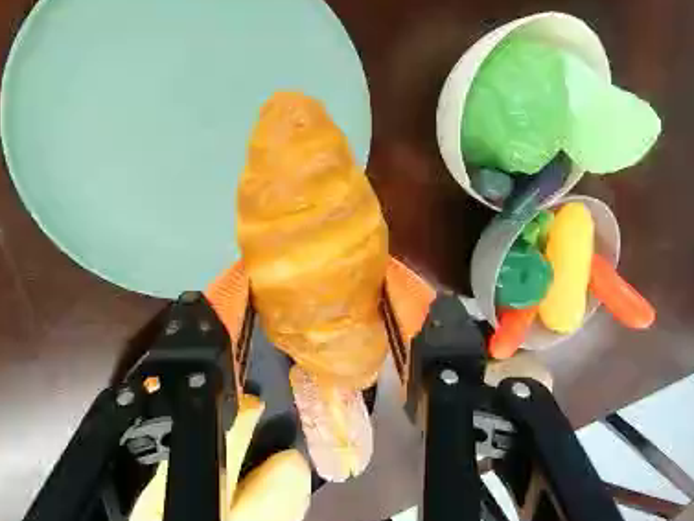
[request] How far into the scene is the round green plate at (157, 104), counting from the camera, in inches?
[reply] 11.5 inches
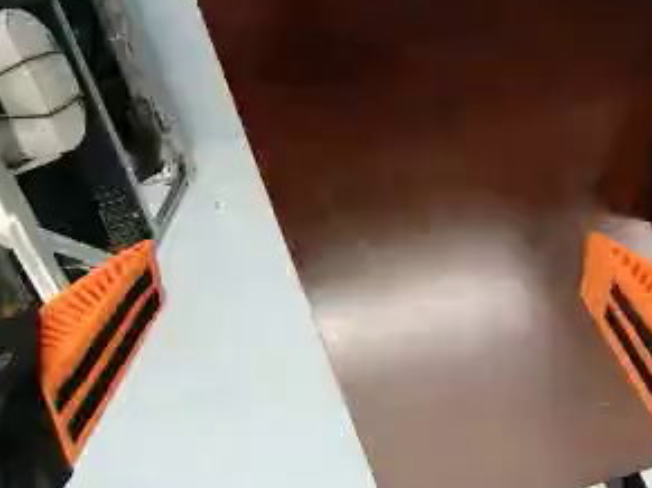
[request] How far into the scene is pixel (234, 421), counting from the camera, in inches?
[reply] 54.7 inches
